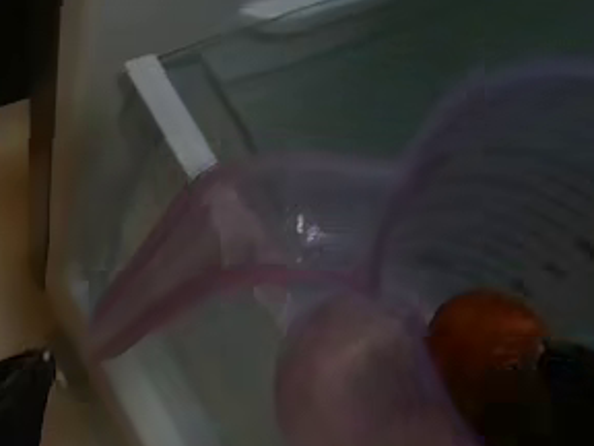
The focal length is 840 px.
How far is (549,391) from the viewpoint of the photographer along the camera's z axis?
0.110 meters

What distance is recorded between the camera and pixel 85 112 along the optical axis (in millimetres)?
297

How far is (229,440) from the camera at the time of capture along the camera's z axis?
444 mm

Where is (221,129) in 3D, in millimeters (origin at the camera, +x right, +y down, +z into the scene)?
(-28, -34, 296)

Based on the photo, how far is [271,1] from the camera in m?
0.275

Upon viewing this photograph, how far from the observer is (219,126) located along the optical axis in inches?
11.65

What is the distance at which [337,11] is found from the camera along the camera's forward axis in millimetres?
288

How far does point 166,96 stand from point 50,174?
85mm

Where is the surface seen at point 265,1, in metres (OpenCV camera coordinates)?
(-0.011, -0.074, 0.274)

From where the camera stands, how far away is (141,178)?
322mm

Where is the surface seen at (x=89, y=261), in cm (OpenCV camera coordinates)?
(-11.0, 2.0, 42.4)

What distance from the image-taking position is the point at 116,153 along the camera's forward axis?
32.7 centimetres

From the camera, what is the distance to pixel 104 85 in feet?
0.948
